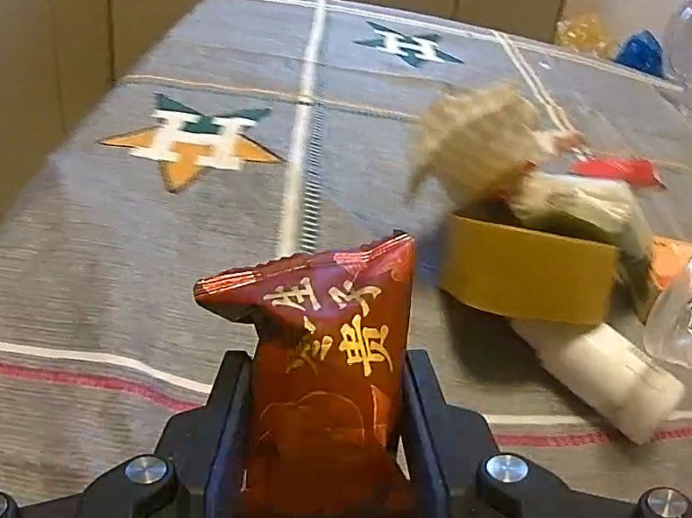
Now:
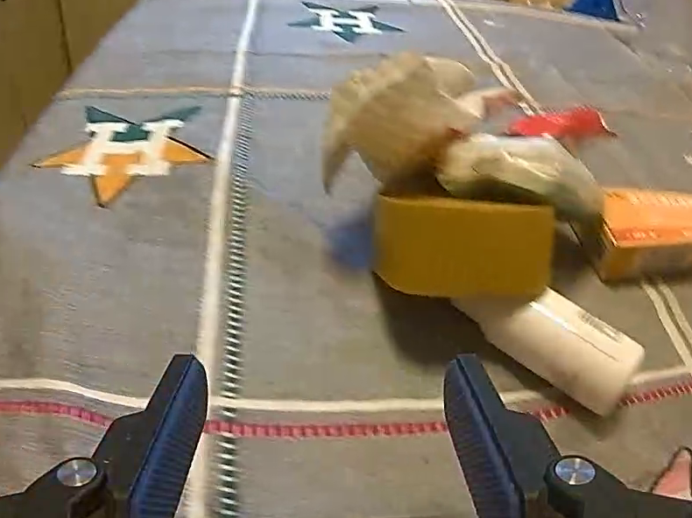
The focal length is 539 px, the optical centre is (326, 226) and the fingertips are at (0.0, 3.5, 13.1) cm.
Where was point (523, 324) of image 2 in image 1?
[575, 353]
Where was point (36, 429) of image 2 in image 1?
[95, 403]
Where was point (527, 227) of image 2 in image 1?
[593, 262]
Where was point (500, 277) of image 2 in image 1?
[563, 307]
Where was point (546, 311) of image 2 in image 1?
[597, 344]
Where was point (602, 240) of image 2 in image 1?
[647, 284]
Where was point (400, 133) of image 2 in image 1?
[485, 160]
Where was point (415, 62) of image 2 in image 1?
[510, 96]
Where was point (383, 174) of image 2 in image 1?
[461, 196]
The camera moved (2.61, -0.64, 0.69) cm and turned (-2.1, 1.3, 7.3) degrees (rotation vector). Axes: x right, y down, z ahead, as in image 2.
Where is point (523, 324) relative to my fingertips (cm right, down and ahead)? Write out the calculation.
In image 1: (575, 353)
Lens distortion: too large to triangulate
Depth by eye ≈ 18.3 cm
Right of the camera ≈ 7.1 cm
Down from the camera ≈ 3.5 cm
From the fingertips = (right, down, depth) - fingertips = (7.1, 3.5, 18.3) - (0.0, 3.5, 13.1) = (7.1, 0.0, 5.2) cm
Between the fingers? no
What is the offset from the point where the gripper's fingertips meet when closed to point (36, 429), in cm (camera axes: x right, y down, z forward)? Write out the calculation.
In image 1: (95, 403)
Lens distortion: too large to triangulate
Depth by eye ≈ 15.5 cm
Right of the camera ≈ -9.9 cm
Down from the camera ≈ 6.9 cm
From the fingertips = (right, down, depth) - fingertips = (-9.9, 6.9, 15.5) - (0.0, 3.5, 13.1) = (-9.9, 3.4, 2.4) cm
Between the fingers? no
